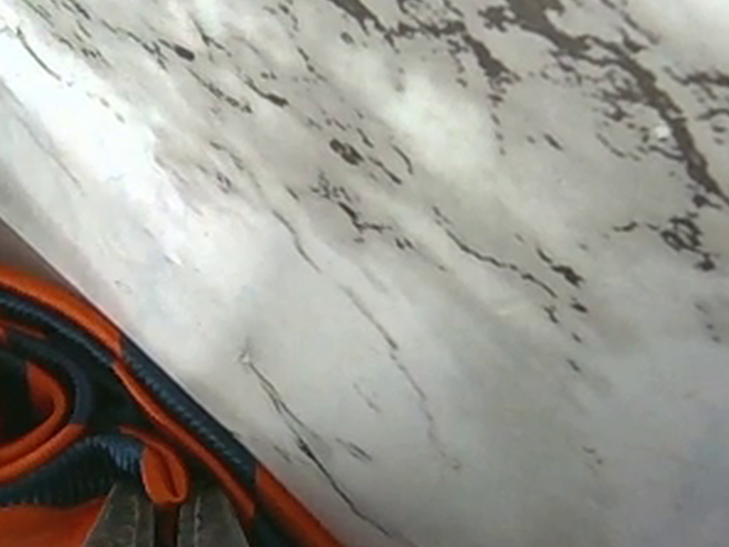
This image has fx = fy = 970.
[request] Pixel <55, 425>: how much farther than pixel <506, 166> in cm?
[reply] Pixel <55, 425> is farther by 5.7 centimeters.
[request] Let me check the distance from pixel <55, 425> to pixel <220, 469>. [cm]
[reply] It's about 2.5 centimeters.
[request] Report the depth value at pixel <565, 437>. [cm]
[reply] It's about 9.1 centimeters away.
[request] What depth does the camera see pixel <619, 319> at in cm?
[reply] Depth: 7.9 centimeters.
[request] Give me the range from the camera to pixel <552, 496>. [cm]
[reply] Roughly 9.8 centimeters from the viewpoint.
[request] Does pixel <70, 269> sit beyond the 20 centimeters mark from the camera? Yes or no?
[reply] no
